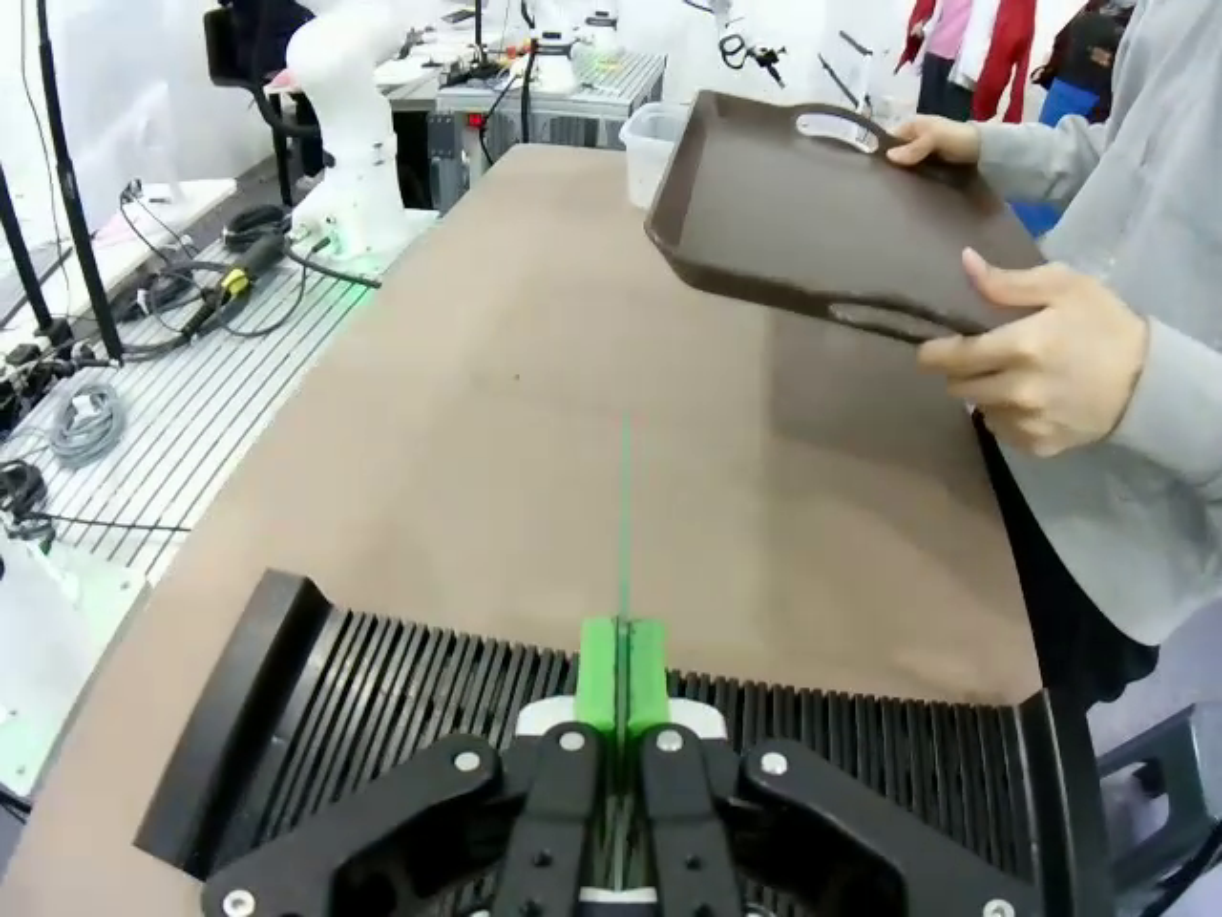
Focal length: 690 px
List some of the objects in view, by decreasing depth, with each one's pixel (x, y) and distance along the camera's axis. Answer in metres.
- clear plastic container: [650, 138], 0.756 m
- coiled gray cable: [77, 440], 0.665 m
- black ribbed rack: [371, 692], 0.337 m

